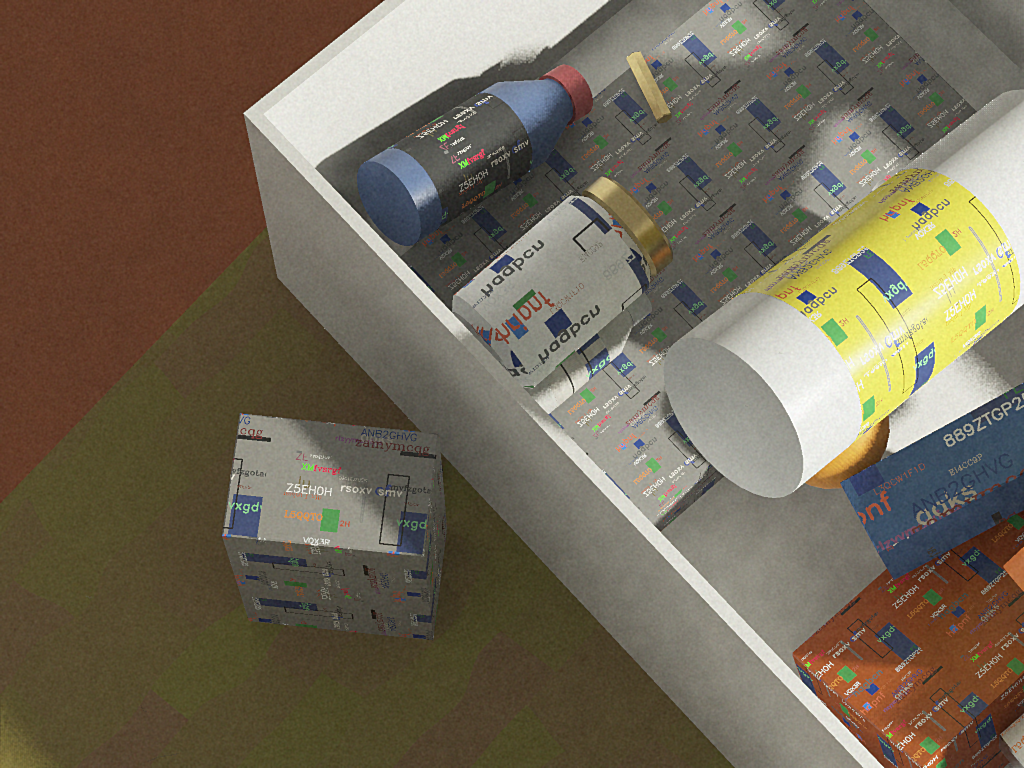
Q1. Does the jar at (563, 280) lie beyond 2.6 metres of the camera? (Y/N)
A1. N

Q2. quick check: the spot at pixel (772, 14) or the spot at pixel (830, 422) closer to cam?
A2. The spot at pixel (830, 422)

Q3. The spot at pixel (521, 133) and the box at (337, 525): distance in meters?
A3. 0.25 metres

